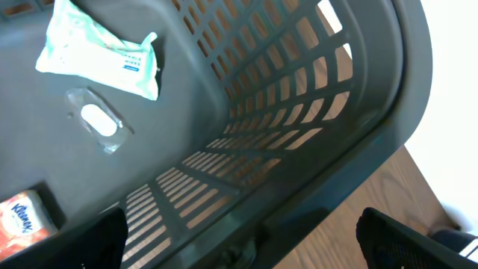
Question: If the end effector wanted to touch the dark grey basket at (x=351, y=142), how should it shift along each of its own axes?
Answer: right 54 mm, up 18 mm, forward 32 mm

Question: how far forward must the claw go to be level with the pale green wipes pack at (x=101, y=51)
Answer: 229 mm

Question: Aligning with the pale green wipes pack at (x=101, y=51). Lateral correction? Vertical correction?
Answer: left 166 mm, up 35 mm

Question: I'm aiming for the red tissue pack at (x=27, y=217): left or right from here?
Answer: left

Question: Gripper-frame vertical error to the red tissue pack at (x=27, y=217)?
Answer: down 119 mm

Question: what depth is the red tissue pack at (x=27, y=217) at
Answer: 256 mm

